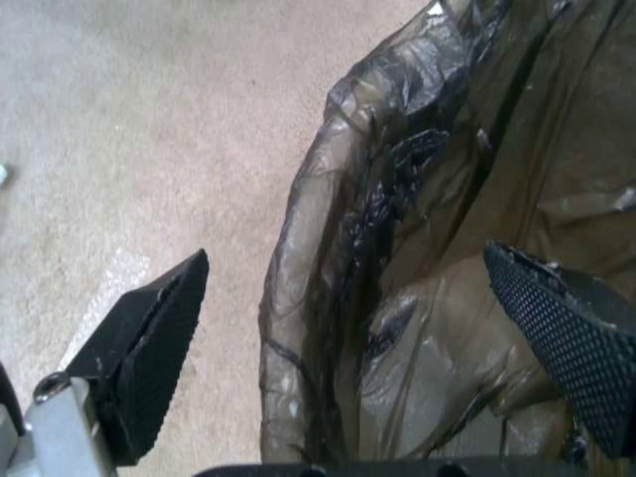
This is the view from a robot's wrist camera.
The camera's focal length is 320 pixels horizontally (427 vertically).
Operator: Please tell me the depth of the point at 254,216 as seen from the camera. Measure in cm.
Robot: Around 37.0 centimeters.
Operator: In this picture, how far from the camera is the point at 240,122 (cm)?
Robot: Around 39.7 centimeters.
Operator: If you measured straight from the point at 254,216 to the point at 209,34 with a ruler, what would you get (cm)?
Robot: Around 21.0 centimeters.
